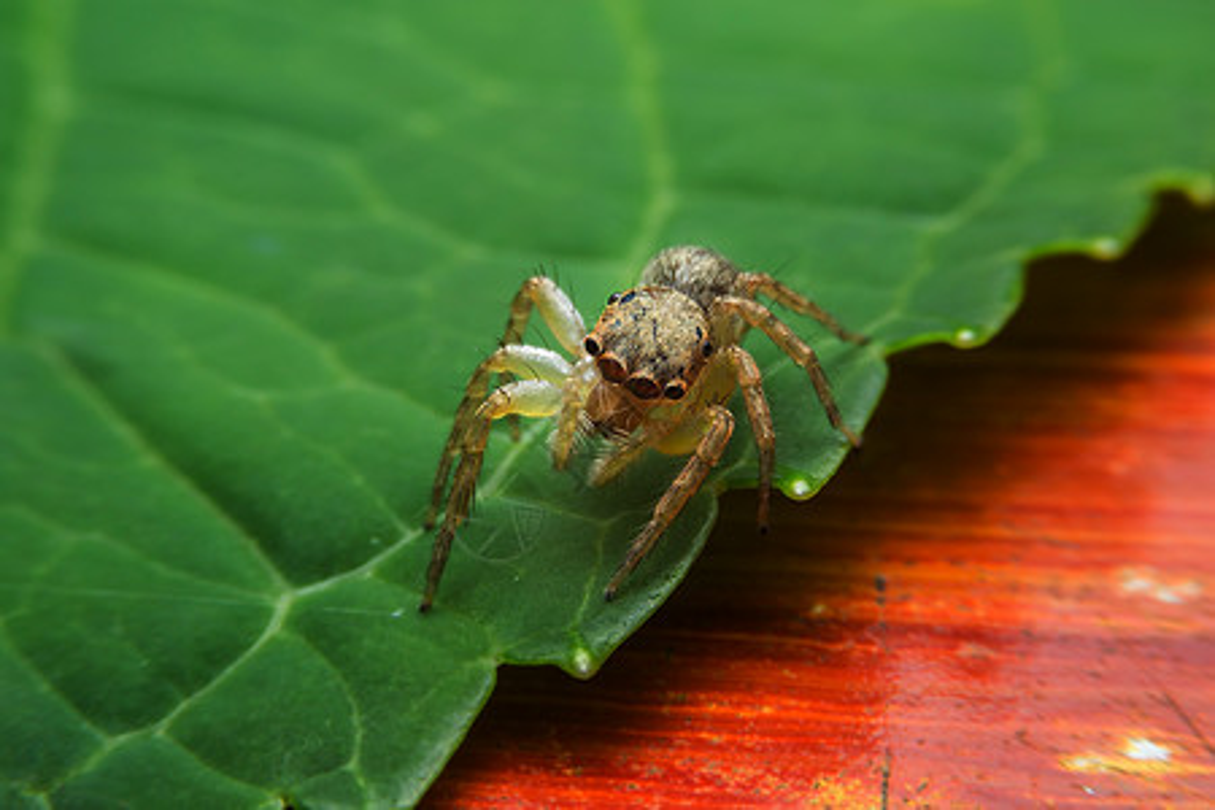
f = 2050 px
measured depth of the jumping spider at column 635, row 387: 5.3 centimeters
